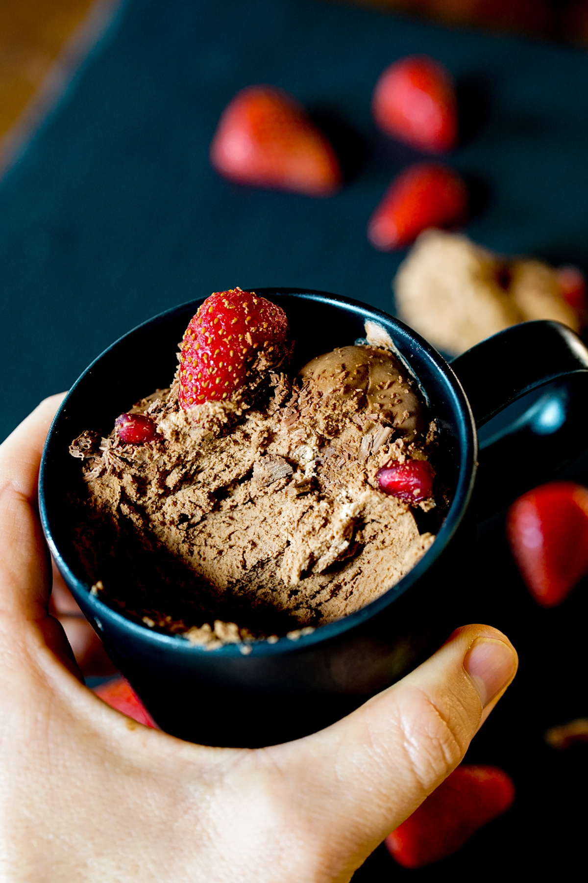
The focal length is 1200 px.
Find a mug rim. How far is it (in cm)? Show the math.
Position in the image: (349, 618)
Edges: (67, 579), (473, 417)
Size in pixels = sqrt((473 - 67)^2 + (579 - 417)^2) = 437 px
True size: about 8.4 cm
Depth = focal length * true size / size in pixels = 1200 * 8.4 / 437 = 23.1 cm
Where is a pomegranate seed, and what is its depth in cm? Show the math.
Position in the image: (407, 480)
Edges: (377, 478), (432, 481)
Size in pixels = sqrt((432 - 377)^2 + (481 - 478)^2) = 55 px
True size: about 1.1 cm
Depth = focal length * true size / size in pixels = 1200 * 1.1 / 55 = 24.0 cm
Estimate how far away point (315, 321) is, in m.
0.266
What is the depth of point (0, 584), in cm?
26.7
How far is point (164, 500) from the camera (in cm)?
25.0
